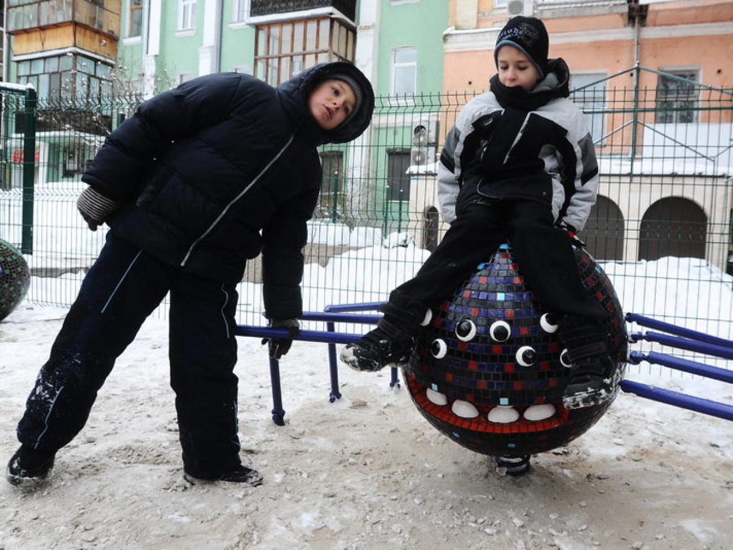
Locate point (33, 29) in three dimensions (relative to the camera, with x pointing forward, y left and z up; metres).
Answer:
(26.20, 13.82, 10.20)

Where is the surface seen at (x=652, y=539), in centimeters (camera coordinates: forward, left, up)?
(261, -118, -109)

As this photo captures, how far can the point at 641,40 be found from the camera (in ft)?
56.7

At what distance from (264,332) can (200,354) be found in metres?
0.32

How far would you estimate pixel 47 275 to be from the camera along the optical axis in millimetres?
9250

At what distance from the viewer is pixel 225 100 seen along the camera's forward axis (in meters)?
2.83

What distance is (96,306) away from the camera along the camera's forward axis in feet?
9.16

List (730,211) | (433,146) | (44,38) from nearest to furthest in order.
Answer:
(433,146), (730,211), (44,38)

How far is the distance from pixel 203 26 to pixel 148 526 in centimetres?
2588

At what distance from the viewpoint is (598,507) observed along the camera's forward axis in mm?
2885

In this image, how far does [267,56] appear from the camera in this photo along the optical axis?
2280 cm

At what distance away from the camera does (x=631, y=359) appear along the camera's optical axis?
2.75 metres

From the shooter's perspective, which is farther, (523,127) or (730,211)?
(730,211)

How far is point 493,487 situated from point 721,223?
4.42 m

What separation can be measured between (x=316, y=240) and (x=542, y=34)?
20.5 feet

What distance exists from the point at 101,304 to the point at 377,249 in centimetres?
527

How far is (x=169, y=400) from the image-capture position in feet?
14.3

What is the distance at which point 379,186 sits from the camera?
722cm

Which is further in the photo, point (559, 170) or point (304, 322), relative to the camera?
point (304, 322)

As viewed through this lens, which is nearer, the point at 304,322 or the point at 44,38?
the point at 304,322

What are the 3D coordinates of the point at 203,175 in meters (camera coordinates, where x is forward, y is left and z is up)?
(2.77, 0.72, 0.43)

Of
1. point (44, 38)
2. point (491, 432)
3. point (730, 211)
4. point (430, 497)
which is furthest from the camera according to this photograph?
point (44, 38)

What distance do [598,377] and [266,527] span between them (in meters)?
1.49
